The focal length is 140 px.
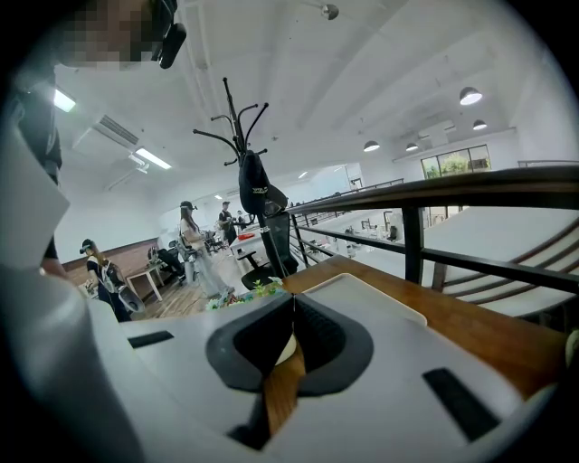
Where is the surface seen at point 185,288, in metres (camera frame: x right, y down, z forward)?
(-2.650, 1.458, 2.645)

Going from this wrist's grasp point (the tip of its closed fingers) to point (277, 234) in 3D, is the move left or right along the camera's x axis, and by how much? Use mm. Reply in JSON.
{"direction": "left", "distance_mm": 181}

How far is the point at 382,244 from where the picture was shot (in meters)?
0.52

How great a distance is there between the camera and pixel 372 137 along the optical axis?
12.804ft

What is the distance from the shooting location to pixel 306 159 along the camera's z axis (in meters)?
3.88

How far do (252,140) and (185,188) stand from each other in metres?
2.50

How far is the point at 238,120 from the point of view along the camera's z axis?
55.4 centimetres

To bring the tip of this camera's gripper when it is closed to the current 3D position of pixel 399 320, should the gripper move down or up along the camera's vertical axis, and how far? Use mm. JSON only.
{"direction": "down", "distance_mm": 149}

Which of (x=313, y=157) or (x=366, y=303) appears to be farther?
(x=313, y=157)

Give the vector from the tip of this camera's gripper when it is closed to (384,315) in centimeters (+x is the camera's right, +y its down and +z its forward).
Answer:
(21.7, 14.9, 14.4)

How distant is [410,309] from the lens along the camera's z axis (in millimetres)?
226

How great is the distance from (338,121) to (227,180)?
3825mm

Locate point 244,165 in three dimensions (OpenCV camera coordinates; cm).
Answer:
(-19.9, -25.4, 50.4)

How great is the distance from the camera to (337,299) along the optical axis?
0.36m

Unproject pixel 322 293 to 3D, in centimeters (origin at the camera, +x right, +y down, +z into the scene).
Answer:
(9.0, 20.8, 40.6)

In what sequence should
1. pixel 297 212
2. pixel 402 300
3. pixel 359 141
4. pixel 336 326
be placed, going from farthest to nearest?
pixel 359 141 > pixel 297 212 > pixel 402 300 > pixel 336 326

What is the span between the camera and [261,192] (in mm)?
554

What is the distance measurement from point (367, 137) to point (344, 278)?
535.8cm

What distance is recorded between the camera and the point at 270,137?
330.6 centimetres

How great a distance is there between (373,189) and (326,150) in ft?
13.66

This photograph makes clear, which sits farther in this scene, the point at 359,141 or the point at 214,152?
the point at 359,141

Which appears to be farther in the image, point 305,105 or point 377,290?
point 305,105

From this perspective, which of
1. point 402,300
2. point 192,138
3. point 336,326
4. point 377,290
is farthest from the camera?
point 192,138

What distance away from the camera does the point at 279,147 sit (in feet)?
11.56

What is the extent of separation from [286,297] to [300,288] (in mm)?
429

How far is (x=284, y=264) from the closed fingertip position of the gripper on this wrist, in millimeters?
1166

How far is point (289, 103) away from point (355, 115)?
2.12m
